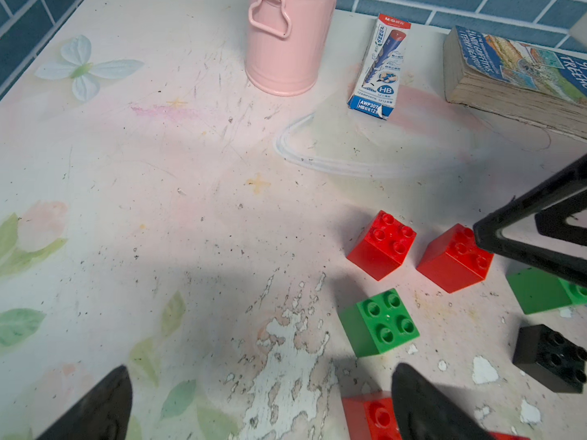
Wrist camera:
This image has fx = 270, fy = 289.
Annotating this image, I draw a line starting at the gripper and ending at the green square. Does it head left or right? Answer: Right.
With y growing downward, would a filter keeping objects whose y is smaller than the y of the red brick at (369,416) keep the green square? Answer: Yes.
